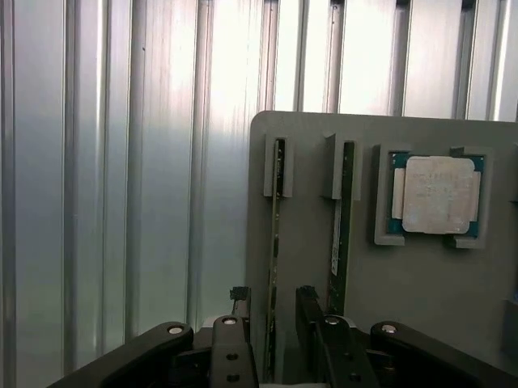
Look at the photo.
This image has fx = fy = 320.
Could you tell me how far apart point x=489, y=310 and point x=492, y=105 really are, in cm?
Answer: 12.7 centimeters
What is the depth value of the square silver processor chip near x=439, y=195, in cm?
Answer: 17.7 centimeters
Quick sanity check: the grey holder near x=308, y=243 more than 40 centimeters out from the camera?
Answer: Nope
